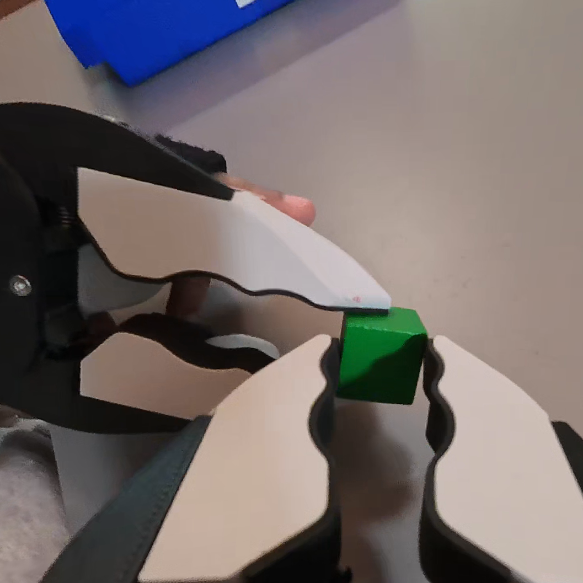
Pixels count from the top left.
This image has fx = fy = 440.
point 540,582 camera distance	2.0 in
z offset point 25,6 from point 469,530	23.6 in
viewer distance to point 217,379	5.8 in
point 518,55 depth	11.7 in
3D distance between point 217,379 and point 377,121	9.0 in
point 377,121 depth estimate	12.1 in
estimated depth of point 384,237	9.7 in
